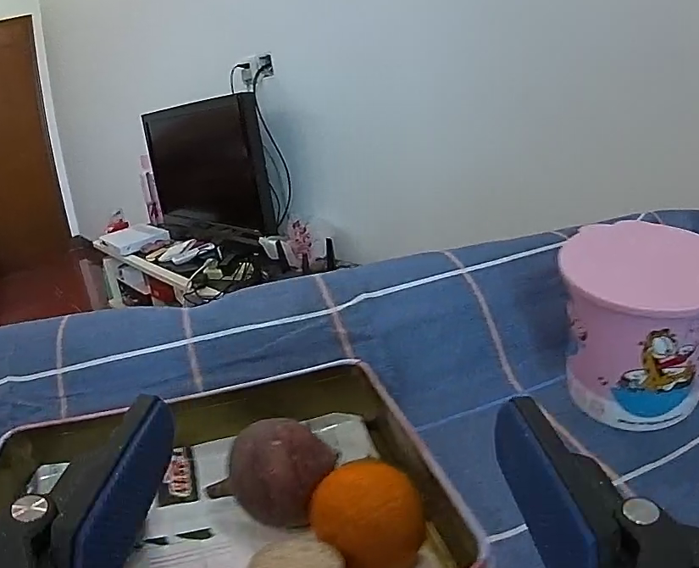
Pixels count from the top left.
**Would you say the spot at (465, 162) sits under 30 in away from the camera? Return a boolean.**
False

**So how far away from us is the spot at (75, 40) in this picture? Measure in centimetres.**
280.8 cm.

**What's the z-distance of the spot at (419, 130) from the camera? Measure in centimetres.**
121.4 cm.

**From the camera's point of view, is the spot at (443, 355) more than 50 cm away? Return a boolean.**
False

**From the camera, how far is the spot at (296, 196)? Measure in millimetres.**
1619 mm.

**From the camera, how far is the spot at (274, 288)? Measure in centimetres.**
33.3 cm.

